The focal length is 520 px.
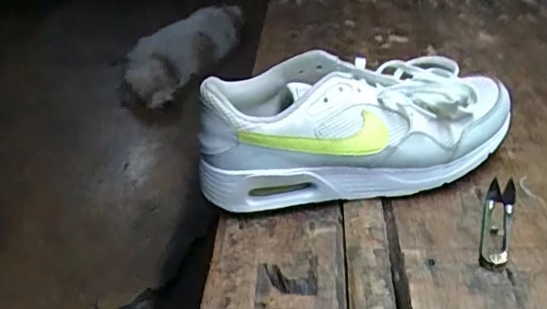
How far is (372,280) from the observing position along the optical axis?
36.3 cm

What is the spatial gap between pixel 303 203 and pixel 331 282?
3.01 inches

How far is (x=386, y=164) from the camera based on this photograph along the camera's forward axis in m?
0.41

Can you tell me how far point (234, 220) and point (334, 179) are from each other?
3.42 inches

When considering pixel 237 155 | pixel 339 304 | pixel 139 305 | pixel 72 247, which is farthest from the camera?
pixel 72 247

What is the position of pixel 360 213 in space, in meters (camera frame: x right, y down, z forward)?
(0.070, 0.048, 0.417)

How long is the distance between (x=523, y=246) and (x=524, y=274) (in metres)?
0.03

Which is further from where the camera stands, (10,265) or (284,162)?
(10,265)

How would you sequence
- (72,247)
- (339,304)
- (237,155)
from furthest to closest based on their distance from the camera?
(72,247)
(237,155)
(339,304)

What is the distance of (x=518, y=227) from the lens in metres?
0.40

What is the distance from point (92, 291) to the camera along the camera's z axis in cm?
143.6

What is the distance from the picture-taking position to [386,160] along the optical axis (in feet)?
1.34

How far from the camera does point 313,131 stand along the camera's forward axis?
0.39 metres

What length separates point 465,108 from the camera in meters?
0.43

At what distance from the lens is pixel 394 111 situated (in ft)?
1.34

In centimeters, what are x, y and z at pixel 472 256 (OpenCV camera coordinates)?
(14.5, 7.4, 37.5)

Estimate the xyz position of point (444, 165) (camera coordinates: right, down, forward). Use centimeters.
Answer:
(13.9, 0.9, 41.9)

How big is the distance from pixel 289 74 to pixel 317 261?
0.520 ft

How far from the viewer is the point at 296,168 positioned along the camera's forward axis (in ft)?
1.32

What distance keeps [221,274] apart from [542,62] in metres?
0.48

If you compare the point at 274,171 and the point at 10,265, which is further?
the point at 10,265

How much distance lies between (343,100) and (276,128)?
0.06 metres

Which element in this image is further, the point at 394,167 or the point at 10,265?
the point at 10,265
